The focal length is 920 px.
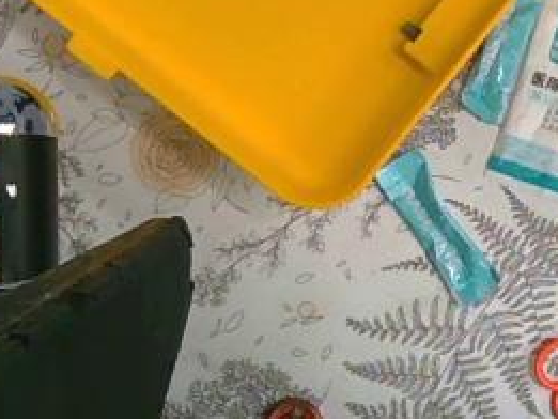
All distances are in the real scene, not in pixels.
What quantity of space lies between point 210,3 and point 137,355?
0.828 feet

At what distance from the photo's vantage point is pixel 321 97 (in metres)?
0.36

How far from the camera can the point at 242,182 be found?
0.43 metres

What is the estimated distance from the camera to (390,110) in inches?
14.01

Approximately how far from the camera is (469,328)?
1.409ft

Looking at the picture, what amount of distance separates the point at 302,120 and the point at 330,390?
133 mm

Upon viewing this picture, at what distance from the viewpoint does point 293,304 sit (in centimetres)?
43.1

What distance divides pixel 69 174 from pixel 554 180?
223 millimetres

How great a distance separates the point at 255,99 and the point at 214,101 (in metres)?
0.02

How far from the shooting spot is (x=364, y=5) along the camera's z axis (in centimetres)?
35.6

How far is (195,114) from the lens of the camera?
14.16 inches

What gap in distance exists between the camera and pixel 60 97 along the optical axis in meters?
0.44

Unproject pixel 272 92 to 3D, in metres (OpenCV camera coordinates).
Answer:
(-0.001, -0.046, 0.367)

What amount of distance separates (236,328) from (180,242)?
0.28 meters

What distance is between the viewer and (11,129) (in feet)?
0.71

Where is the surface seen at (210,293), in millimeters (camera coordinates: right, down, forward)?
(-28, 37, 432)

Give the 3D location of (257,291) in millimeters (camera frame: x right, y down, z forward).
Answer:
(-7, 36, 432)
